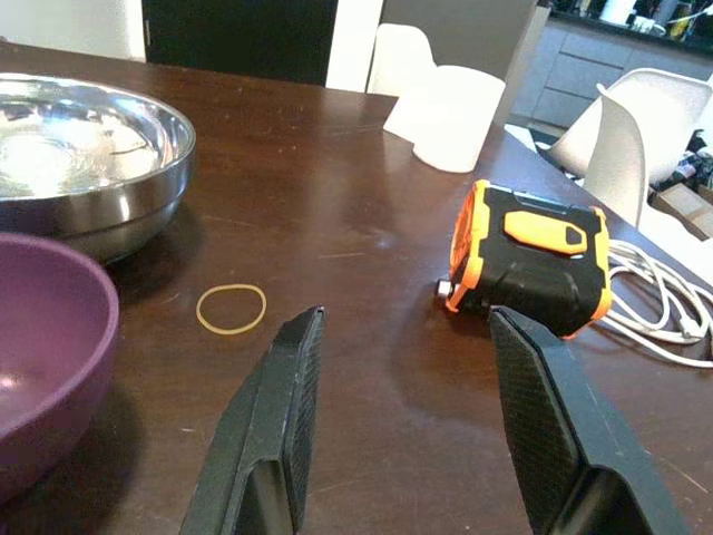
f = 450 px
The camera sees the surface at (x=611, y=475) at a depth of 64 mm.
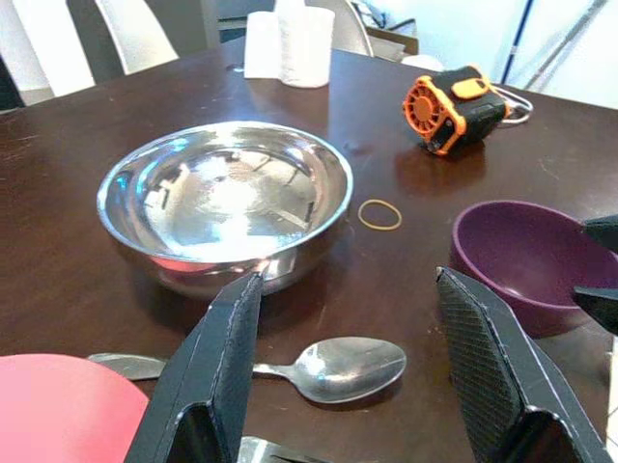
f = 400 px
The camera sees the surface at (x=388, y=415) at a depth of 224 mm.
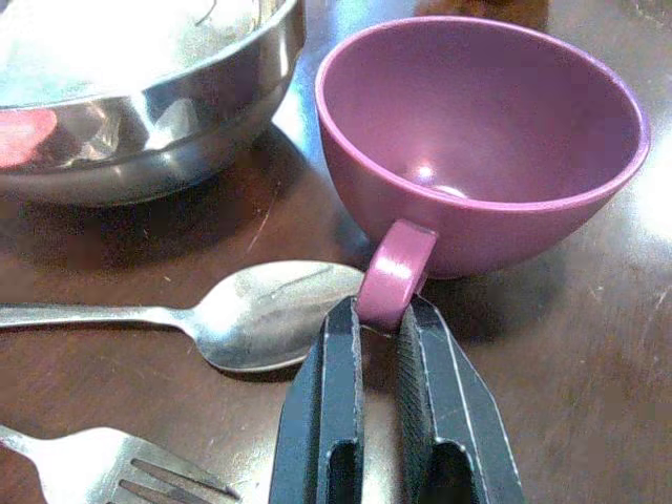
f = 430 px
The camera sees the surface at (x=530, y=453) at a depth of 130 mm.
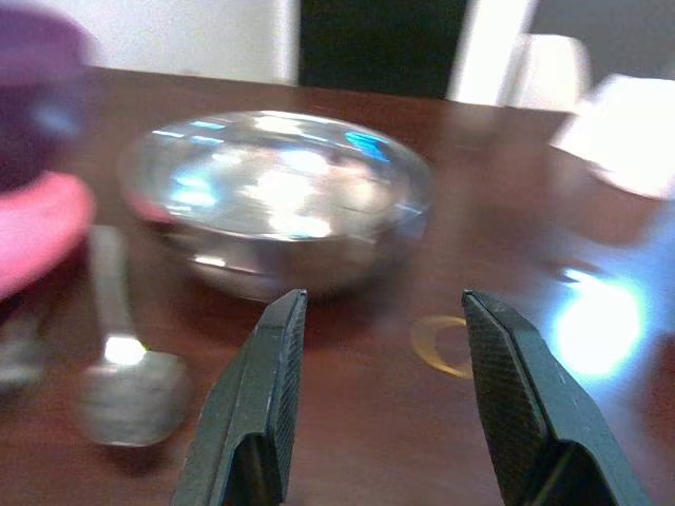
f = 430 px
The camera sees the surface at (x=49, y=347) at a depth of 226 mm.
